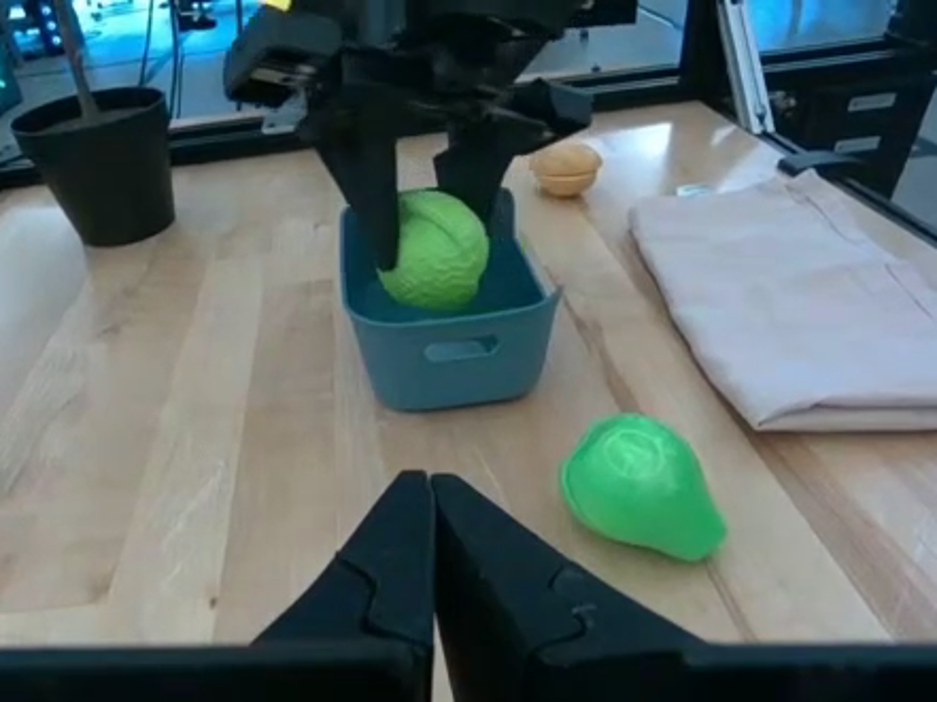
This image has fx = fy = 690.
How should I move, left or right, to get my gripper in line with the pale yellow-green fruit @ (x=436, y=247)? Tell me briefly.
It's right for the pale yellow-green fruit @ (x=436, y=247).
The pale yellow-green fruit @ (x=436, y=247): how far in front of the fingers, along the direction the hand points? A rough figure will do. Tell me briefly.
Roughly 21 centimeters ahead of the tips.
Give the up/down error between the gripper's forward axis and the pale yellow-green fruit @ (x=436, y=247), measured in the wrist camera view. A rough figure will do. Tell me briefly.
It's 1 centimeter up.
